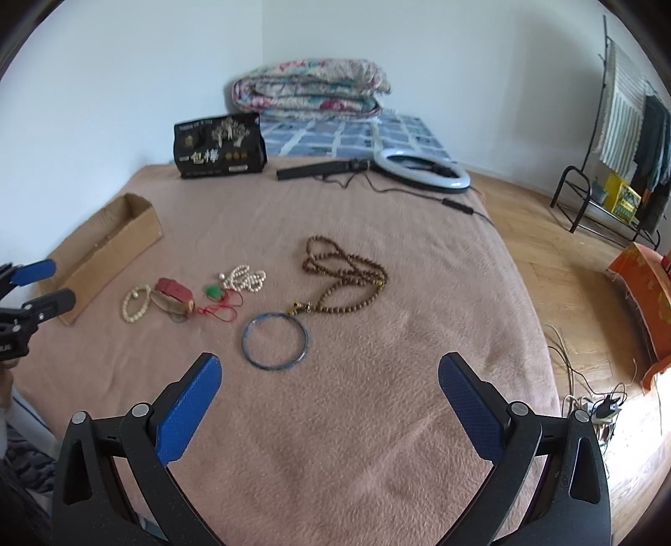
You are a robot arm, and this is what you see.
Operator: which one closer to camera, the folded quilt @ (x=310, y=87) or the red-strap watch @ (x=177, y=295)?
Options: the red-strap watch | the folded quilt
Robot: the red-strap watch
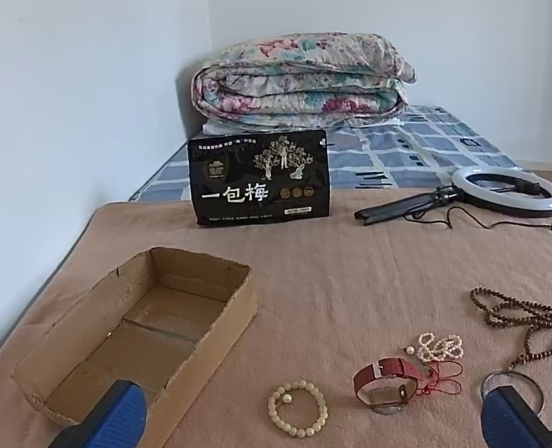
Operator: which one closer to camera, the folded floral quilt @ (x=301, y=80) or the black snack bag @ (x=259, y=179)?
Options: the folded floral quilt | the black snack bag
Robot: the black snack bag
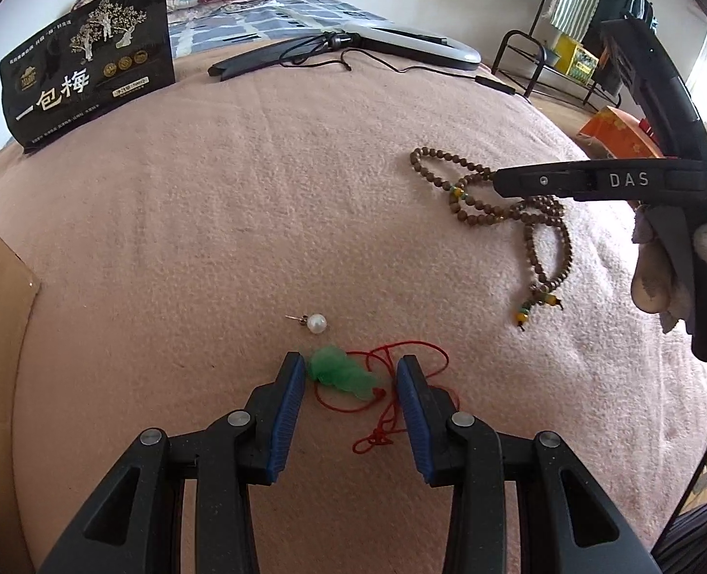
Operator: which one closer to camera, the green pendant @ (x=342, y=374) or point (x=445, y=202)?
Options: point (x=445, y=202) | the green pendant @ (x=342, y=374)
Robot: the green pendant @ (x=342, y=374)
